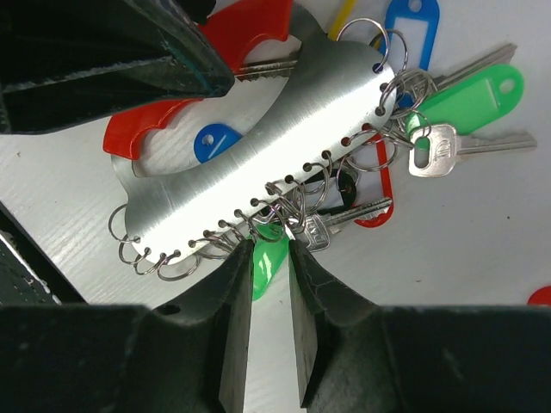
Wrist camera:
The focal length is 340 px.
1. If the green-tagged key at (x=491, y=94)'s image x-coordinate (increasing rightward) were mistakenly reported using the blue tag at (x=215, y=138)'s, would the value be too small or too large?
A: too small
B: too large
A: too small
2. Moving a pointer rightward across the image, is the green-tagged key at (x=491, y=94) reached after the blue tag at (x=215, y=138)?
A: no
B: yes
B: yes
3. After rotating the image 180 degrees, would the green tag at (x=269, y=255) be shown higher than the blue tag at (x=215, y=138)?
A: no
B: yes
B: yes
